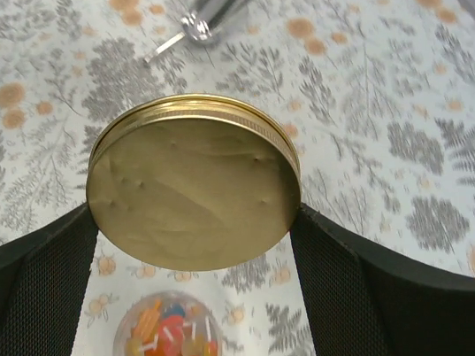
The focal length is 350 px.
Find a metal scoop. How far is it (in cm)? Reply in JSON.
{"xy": [217, 8], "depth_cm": 43.9}
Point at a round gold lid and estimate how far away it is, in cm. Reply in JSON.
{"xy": [193, 183], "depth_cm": 12.6}
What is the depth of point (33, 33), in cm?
50.1
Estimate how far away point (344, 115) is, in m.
0.417
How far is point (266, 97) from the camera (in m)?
0.433
